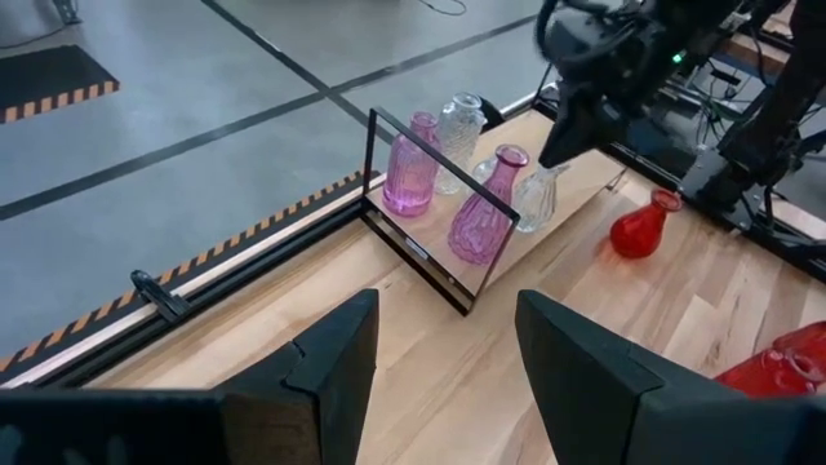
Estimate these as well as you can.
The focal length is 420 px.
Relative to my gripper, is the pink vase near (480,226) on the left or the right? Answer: right
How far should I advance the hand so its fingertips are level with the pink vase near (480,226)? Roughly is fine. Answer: around 35 cm
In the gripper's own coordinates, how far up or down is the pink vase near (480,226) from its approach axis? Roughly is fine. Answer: down 10 cm
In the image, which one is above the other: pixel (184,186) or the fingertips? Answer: pixel (184,186)
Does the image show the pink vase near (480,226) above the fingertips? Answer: yes
